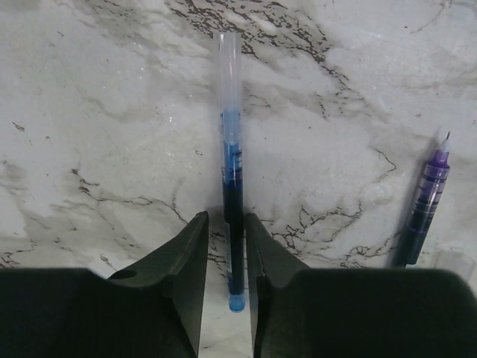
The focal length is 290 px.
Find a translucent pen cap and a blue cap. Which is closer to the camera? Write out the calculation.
Translucent pen cap: at (229, 41), depth ~ 12.2 cm
Blue cap: at (235, 300), depth ~ 16.7 cm
Depths: 12.2 < 16.7
Answer: translucent pen cap
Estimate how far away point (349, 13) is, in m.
0.12
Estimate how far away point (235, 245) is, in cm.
15.2
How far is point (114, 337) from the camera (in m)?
0.05
